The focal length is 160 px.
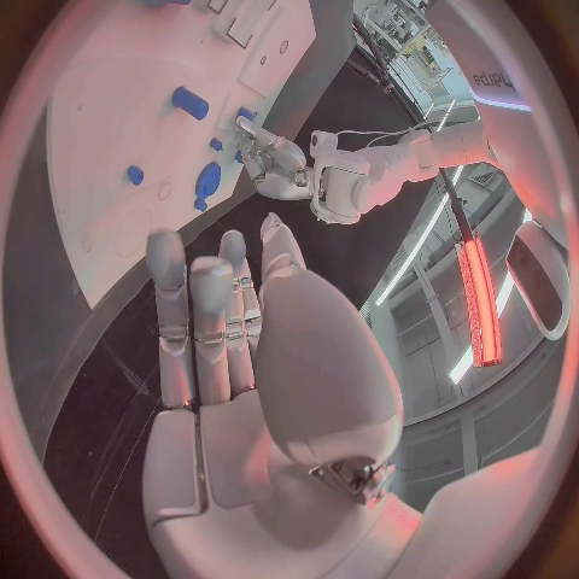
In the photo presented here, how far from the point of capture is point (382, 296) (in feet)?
6.700

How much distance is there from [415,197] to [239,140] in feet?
4.552

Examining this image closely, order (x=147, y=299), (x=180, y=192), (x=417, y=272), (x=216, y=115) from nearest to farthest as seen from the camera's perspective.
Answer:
(x=216, y=115) < (x=180, y=192) < (x=147, y=299) < (x=417, y=272)

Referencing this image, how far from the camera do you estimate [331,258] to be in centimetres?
113.9

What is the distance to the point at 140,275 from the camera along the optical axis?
0.216 m

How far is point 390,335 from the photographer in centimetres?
210.7

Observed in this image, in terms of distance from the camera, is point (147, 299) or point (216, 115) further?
point (147, 299)

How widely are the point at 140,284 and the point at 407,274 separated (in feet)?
9.991

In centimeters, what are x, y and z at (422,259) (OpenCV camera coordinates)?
(236.0, -40.1, 214.9)

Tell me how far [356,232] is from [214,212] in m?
0.995

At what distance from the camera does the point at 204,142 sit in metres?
0.188

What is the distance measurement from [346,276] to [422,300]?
6.527ft

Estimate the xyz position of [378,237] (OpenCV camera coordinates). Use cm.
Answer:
(70.8, -31.5, 107.8)

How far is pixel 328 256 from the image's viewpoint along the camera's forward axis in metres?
1.130

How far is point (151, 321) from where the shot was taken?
1.823 ft

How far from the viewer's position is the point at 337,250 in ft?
3.675

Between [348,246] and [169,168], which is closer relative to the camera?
[169,168]
